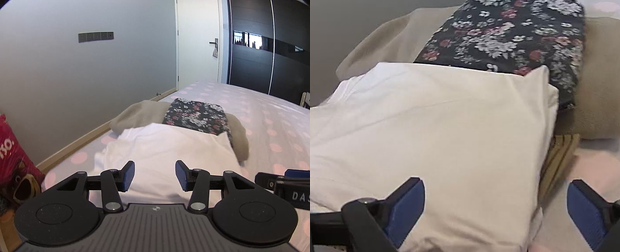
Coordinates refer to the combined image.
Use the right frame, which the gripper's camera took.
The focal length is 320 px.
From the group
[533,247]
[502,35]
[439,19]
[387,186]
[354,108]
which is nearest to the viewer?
[387,186]

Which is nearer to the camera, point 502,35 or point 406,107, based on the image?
point 406,107

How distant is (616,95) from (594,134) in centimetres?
5.4

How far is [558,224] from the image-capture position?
0.327 meters

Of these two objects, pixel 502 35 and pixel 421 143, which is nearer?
pixel 421 143

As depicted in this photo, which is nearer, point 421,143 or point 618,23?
point 421,143

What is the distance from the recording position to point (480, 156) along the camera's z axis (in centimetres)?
28.0

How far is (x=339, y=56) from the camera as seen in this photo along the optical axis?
146.4 centimetres

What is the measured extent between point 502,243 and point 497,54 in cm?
27.6

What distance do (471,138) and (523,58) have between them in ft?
0.549

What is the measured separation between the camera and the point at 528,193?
0.817ft

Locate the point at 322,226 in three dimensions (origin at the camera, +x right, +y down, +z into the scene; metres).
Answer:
(-0.041, 0.029, 0.086)

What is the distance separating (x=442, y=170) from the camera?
10.59 inches

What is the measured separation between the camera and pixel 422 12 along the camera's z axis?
2.173 feet

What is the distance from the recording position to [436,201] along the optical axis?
245 mm

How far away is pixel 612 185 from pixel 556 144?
3.17 inches

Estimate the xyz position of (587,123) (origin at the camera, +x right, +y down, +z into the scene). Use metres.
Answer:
(0.141, -0.002, 0.372)

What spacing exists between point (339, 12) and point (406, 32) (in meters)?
0.956

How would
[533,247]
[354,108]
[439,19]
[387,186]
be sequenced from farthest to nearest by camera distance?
[439,19] → [354,108] → [533,247] → [387,186]

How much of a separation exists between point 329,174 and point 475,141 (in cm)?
14.2

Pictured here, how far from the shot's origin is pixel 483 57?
433mm

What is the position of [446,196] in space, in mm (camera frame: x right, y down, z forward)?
(-15, 53, 249)

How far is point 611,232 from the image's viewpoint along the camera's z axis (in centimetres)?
7.5
